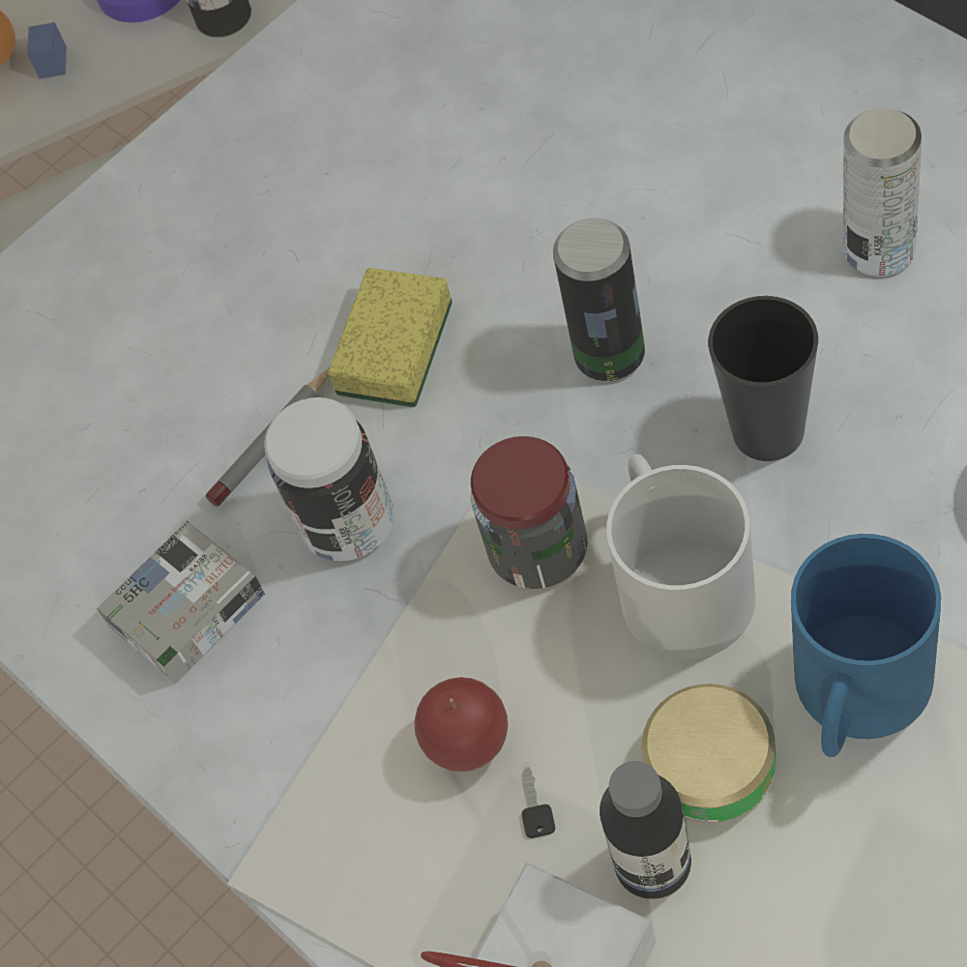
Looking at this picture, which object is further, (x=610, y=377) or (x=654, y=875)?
(x=610, y=377)

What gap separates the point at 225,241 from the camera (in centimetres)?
158.7

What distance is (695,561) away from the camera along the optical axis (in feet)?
4.489

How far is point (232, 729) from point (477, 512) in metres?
0.229

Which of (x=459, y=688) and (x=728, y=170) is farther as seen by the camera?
(x=728, y=170)

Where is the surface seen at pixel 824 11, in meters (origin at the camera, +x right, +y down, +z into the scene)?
(0.276, -0.383, 1.612)

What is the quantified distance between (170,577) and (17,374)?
0.257 metres

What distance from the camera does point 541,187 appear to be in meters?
1.565

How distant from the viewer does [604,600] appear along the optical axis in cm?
136.8

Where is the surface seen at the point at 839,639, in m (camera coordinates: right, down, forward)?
(0.237, 0.104, 1.322)

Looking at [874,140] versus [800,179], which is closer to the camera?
[874,140]

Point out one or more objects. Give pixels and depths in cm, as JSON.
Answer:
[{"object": "jar", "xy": [528, 512], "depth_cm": 129.8}]

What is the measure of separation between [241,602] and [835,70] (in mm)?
637

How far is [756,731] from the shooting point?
1.265 metres

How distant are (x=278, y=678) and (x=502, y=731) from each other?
0.180 m

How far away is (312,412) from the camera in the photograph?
4.414 ft

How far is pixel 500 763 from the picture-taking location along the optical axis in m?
1.319

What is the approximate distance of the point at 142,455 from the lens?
1493mm
